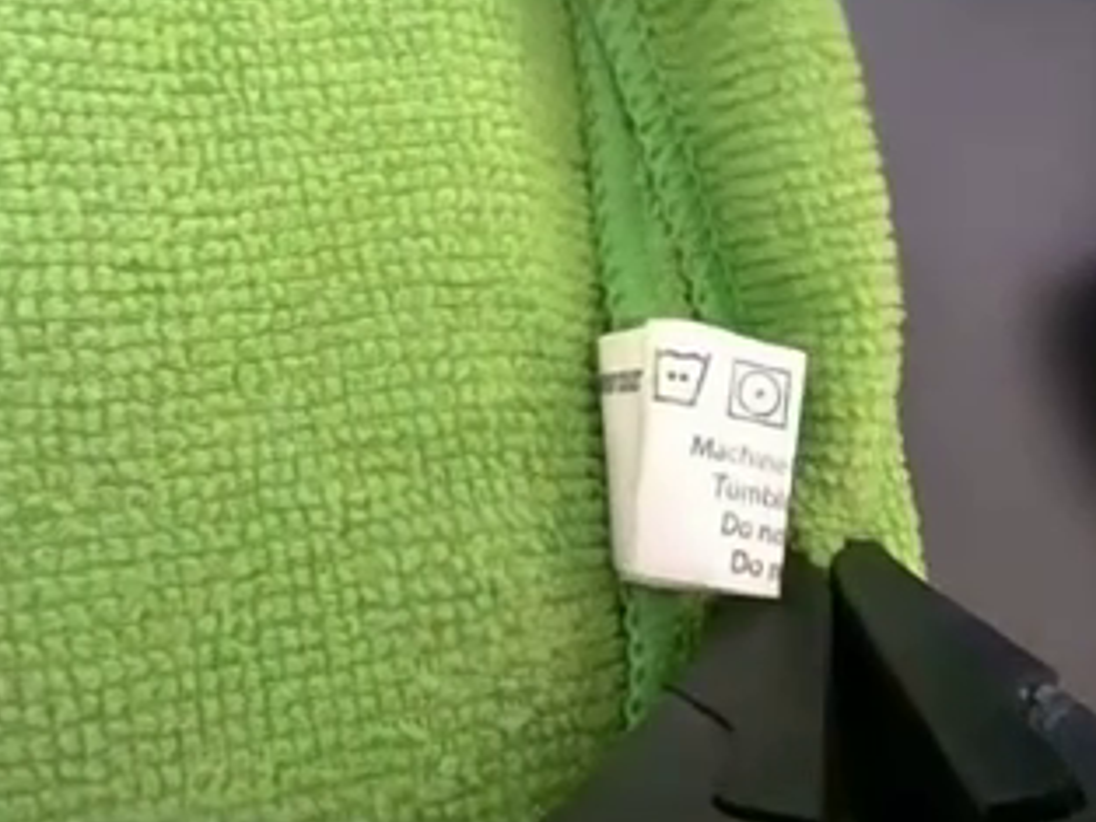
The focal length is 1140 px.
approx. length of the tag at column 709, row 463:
2.3 cm.
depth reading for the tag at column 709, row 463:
9.5 cm.
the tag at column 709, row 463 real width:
1.6 cm.
